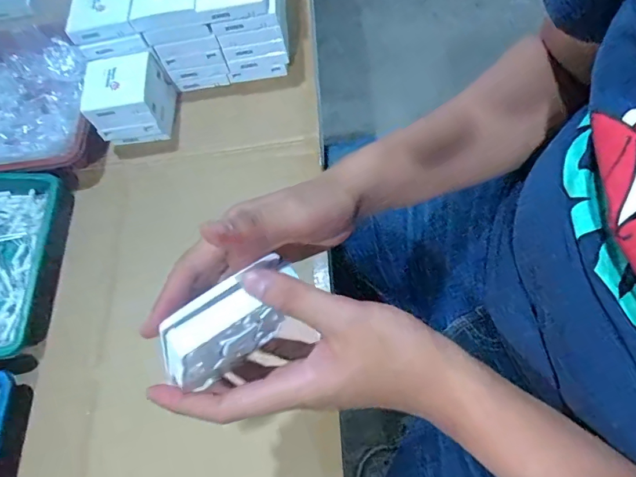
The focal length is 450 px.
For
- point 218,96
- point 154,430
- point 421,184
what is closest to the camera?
point 421,184

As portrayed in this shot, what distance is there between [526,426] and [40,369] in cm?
50.8

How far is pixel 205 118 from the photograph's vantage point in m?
0.628

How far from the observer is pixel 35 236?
564 millimetres

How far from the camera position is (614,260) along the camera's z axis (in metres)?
0.257

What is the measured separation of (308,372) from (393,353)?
0.163 feet

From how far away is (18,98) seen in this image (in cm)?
65.6

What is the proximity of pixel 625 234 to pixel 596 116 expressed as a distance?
2.95 inches

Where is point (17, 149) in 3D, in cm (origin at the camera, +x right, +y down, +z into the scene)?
(-40.4, -12.0, 60.2)

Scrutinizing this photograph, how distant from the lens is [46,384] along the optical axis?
1.669 feet

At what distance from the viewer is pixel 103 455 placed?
47.1 cm

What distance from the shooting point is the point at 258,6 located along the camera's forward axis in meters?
0.544

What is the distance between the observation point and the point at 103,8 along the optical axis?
564mm

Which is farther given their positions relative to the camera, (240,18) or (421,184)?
(240,18)

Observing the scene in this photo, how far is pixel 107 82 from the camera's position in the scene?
0.570 m

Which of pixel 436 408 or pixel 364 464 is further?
pixel 364 464

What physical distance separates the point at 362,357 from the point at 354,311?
1.01 inches

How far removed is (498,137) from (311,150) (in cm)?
26.9

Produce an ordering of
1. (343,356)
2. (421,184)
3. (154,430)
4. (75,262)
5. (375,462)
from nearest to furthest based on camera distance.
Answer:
(343,356) → (421,184) → (375,462) → (154,430) → (75,262)

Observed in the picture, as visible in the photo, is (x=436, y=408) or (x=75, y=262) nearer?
(x=436, y=408)

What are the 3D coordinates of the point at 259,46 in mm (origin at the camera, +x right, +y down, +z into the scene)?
(-78, -257, 601)

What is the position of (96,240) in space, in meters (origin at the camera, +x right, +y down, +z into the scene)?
(-0.279, 0.003, 0.566)

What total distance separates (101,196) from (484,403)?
0.526 m
